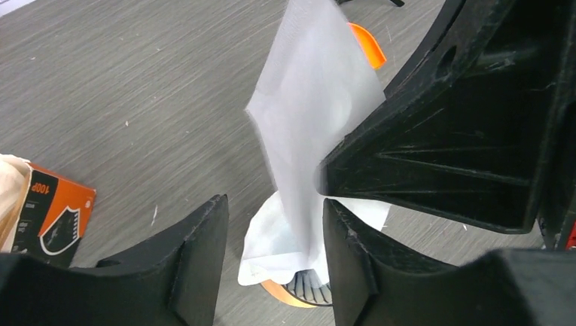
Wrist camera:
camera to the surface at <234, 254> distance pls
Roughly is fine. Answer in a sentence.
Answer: The camera is 40 cm from the surface at <234, 254>.
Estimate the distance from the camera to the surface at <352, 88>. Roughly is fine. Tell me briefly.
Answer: Approximately 11 cm.
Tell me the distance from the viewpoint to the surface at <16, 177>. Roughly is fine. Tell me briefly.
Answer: Close to 27 cm.
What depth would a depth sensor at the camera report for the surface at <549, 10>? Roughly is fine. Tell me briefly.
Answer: 7 cm from the camera.
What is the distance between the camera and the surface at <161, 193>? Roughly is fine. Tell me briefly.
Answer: Somewhere near 40 cm.
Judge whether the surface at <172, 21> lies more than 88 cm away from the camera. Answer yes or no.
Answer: No
